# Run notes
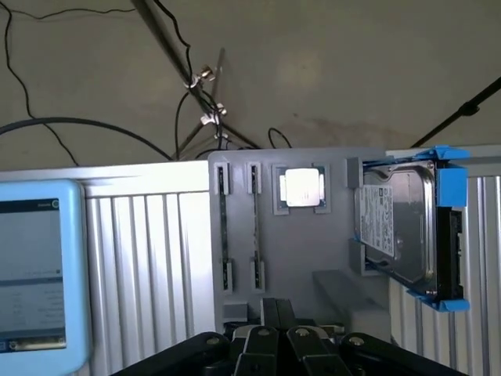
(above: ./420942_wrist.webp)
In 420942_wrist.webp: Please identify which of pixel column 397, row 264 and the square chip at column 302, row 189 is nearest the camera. Pixel column 397, row 264
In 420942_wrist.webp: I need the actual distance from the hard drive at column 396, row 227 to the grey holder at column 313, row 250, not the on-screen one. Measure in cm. 12.1 centimeters
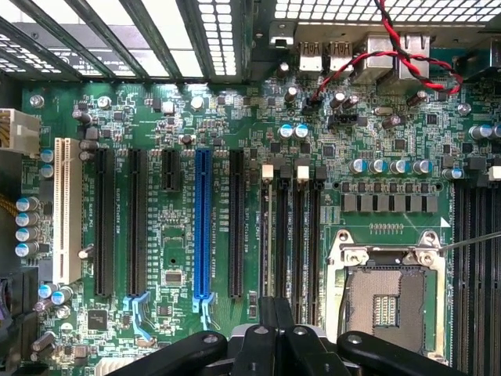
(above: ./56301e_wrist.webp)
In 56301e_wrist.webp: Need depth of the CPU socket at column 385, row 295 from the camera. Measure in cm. 19.4 centimeters
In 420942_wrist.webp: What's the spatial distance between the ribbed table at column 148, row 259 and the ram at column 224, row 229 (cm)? 10.0 centimeters
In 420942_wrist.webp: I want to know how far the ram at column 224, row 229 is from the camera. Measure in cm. 35.3 centimeters
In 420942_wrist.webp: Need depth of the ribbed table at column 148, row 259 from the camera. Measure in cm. 36.7 centimeters
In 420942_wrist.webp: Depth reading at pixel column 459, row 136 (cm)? 121.5 centimeters
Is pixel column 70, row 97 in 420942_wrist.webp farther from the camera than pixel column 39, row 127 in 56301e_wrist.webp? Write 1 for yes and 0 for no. 1
